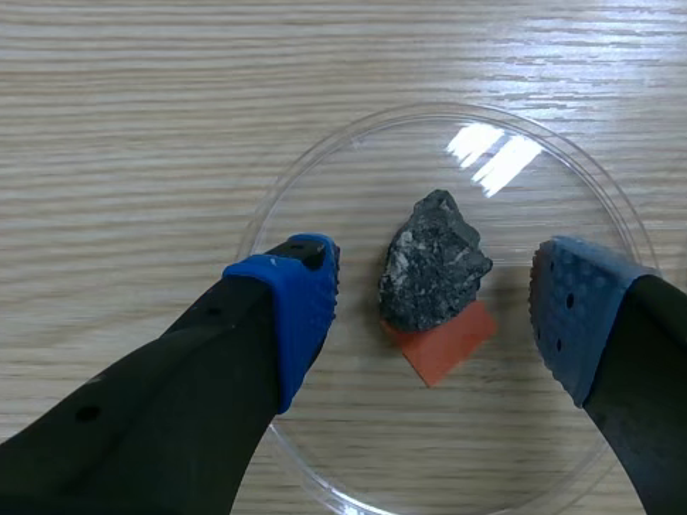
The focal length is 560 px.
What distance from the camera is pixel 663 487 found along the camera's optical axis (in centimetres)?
8.9

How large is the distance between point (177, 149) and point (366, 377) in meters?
0.068

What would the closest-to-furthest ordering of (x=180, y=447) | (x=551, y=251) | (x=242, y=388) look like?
1. (x=180, y=447)
2. (x=242, y=388)
3. (x=551, y=251)

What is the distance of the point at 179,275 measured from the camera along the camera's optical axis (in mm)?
129

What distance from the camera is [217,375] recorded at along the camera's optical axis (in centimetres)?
9.3

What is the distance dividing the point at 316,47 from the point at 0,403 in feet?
0.358

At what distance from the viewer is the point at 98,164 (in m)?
0.132

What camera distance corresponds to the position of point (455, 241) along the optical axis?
110mm

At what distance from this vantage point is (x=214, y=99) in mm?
132

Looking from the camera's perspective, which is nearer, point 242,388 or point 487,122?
point 242,388

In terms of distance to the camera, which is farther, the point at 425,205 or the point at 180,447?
the point at 425,205

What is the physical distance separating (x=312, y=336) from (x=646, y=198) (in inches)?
3.33

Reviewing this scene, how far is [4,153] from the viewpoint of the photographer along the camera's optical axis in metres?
0.133

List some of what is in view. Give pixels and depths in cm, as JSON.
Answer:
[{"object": "red square", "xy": [442, 345], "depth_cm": 12.5}, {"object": "mineral", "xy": [435, 262], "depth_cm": 11.0}]

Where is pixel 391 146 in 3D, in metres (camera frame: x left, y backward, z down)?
(-0.011, -0.129, -0.026)

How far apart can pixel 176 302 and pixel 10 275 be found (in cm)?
3.9

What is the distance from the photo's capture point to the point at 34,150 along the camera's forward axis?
0.434 ft

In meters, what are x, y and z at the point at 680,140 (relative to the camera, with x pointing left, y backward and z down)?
(-0.080, -0.127, -0.028)
